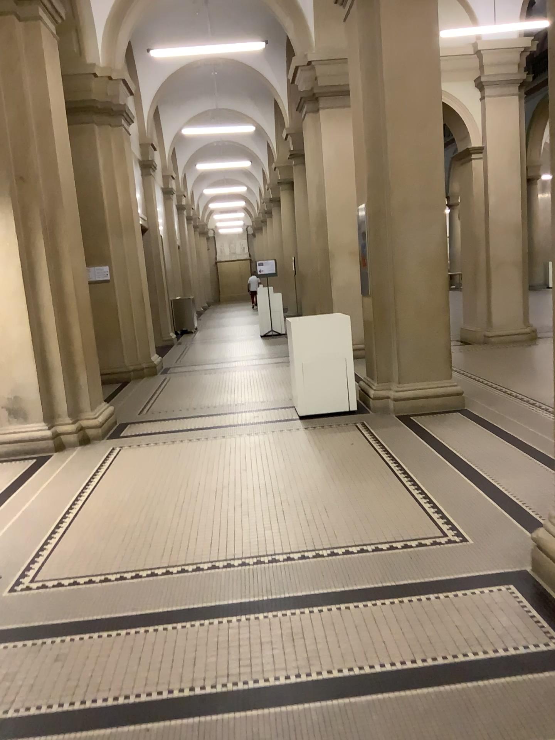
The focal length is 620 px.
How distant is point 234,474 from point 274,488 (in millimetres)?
486

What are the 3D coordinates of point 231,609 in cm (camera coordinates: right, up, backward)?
(-21, -109, -277)

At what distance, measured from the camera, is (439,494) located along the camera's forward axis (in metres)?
3.89

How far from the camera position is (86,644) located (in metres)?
2.61

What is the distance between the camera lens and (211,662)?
241cm

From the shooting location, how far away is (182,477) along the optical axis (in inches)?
183

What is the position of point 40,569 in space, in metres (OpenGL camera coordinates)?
(-1.29, -1.09, -3.34)

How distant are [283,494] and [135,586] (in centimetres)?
133

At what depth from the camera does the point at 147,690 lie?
2.27 meters

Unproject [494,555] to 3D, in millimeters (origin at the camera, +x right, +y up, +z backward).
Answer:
(1074, -932, -3066)

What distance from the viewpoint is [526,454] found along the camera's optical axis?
443 centimetres

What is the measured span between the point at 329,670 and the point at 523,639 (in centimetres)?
76

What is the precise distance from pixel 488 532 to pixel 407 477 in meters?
0.97

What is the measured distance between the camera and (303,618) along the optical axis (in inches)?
104

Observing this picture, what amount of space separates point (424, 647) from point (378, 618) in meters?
0.27

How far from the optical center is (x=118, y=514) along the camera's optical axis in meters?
4.01

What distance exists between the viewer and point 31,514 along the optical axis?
13.6ft
